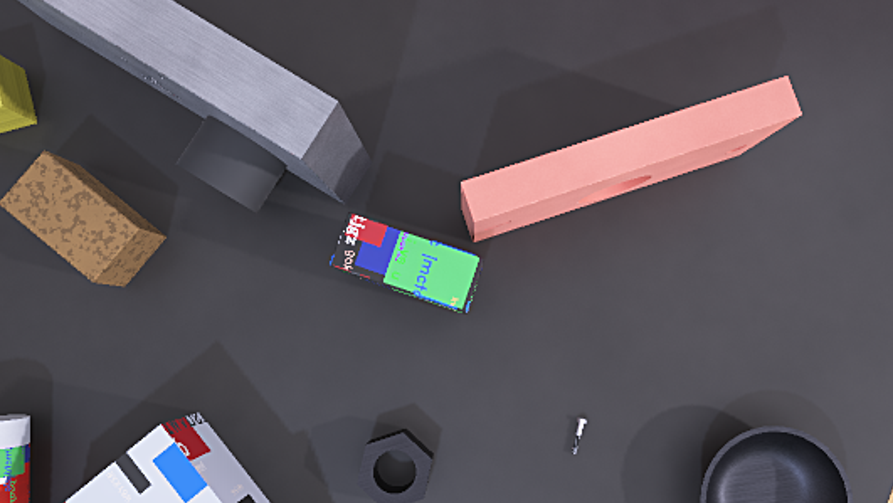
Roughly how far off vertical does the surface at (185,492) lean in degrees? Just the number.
90

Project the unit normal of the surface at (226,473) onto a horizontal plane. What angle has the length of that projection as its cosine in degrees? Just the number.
0

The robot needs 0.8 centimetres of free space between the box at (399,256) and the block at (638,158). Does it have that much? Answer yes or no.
Yes

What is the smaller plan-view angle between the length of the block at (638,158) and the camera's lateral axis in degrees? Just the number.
18

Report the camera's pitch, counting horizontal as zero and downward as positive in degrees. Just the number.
84

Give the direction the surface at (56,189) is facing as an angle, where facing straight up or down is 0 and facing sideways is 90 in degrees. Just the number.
0

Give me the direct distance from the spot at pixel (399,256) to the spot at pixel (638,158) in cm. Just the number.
13.2

